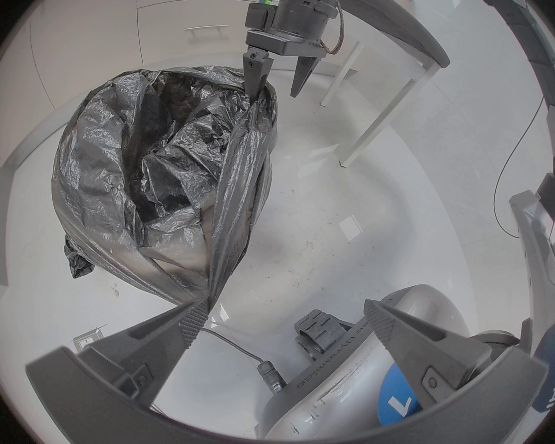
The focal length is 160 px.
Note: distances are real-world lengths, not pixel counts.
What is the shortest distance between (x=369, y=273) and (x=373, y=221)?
18.1cm

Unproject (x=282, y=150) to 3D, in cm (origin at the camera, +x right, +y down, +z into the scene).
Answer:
(1.3, -22.1, 48.5)

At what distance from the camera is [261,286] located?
345 mm

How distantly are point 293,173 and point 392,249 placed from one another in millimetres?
430

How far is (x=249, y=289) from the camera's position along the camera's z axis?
335 millimetres

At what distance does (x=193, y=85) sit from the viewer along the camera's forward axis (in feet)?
0.524

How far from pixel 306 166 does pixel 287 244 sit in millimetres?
258

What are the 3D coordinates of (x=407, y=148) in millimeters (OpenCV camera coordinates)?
(810, -466, 800)

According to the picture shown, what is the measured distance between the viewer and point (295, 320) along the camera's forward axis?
0.339m

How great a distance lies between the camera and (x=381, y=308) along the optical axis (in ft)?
0.223

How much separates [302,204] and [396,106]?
0.359 m

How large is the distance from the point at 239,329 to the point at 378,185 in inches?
26.18

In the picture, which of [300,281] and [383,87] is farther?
[383,87]

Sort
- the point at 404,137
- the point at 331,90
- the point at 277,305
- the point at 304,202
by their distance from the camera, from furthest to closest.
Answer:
the point at 404,137, the point at 331,90, the point at 304,202, the point at 277,305

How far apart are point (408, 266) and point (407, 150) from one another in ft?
2.486

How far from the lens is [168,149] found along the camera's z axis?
127 millimetres

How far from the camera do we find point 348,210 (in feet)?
1.596

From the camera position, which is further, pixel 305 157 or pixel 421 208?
pixel 421 208

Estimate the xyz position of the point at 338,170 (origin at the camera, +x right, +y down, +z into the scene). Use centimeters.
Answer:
(20.8, -17.8, 52.9)

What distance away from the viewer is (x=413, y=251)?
524mm

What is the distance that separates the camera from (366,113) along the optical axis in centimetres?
78.3

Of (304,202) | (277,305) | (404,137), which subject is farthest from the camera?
(404,137)
